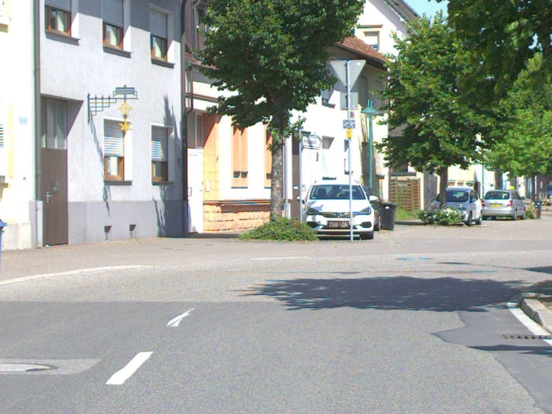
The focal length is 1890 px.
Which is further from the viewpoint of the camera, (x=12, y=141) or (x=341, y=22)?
(x=341, y=22)

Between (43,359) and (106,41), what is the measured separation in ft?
85.5

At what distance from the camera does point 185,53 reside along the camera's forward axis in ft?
162

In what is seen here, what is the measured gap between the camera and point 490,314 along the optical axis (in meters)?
21.5

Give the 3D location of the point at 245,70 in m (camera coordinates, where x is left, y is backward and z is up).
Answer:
(0.74, -45.87, 3.29)

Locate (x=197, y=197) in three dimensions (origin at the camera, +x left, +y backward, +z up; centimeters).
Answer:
(206, -4983, 25)

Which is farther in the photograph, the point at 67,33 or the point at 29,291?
the point at 67,33

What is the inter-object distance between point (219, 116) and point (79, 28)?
12.7 meters

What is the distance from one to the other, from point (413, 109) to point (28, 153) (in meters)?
39.4

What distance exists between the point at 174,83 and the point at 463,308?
1020 inches

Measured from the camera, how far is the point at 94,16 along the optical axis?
41.6 m

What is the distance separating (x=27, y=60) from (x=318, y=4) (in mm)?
8996

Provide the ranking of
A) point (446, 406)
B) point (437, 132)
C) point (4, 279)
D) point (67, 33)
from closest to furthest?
1. point (446, 406)
2. point (4, 279)
3. point (67, 33)
4. point (437, 132)

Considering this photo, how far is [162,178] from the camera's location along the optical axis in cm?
4655

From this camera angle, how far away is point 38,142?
38.2m

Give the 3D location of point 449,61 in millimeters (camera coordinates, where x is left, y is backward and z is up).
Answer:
(-6891, -74941, 5729)

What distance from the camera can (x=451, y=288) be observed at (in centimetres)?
2628

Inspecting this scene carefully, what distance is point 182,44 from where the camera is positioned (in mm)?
49448

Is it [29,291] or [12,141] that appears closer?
[29,291]

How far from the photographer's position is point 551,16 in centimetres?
2233

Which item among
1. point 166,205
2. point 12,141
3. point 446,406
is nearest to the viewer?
point 446,406

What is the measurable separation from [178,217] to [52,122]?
9744 millimetres

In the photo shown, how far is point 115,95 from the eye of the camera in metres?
42.9
